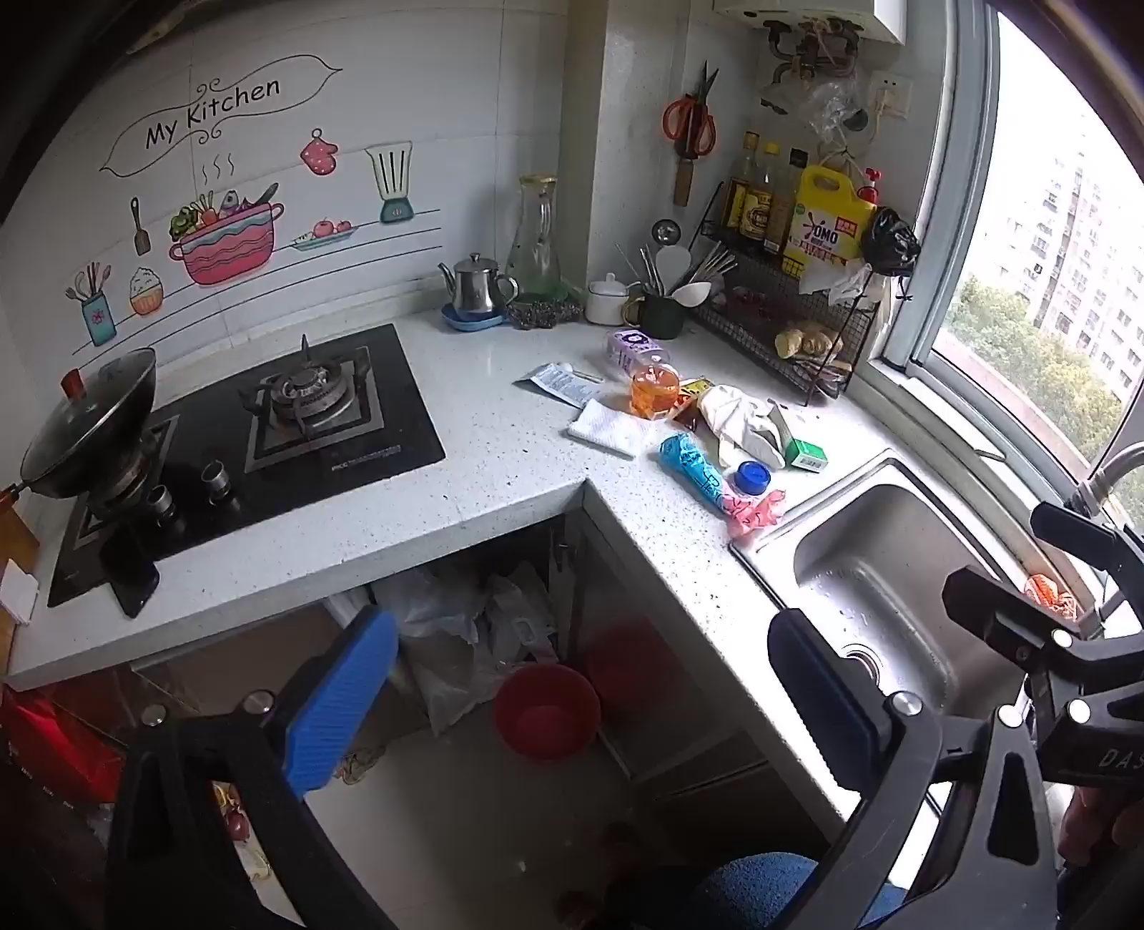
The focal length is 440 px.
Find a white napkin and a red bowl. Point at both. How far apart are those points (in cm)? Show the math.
White napkin: pixel (612, 428), depth ~ 52.9 cm
Red bowl: pixel (548, 709), depth ~ 93.6 cm
Offset in the image plane ~ 62.1 cm
Depth offset = 93.6 - 52.9 = 40.7 cm
Total distance = sqrt(offset in the image plane**2 + depth offset**2) = sqrt(62.1**2 + 40.7**2) = 74.2 cm
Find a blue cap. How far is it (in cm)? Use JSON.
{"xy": [753, 476], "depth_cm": 47.1}
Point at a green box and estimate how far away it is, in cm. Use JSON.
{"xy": [805, 453], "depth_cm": 48.9}
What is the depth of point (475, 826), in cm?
75.7
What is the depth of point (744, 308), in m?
0.717
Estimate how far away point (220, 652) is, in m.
0.382
